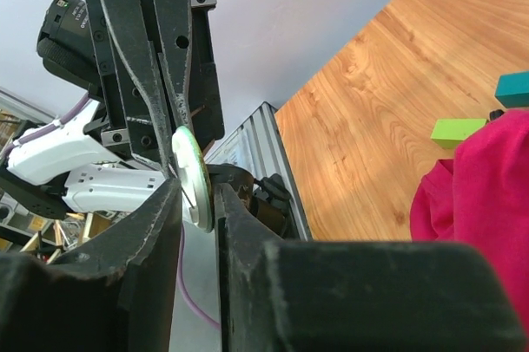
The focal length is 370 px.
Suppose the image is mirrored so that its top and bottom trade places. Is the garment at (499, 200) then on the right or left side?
right
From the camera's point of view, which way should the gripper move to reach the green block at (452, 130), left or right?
right
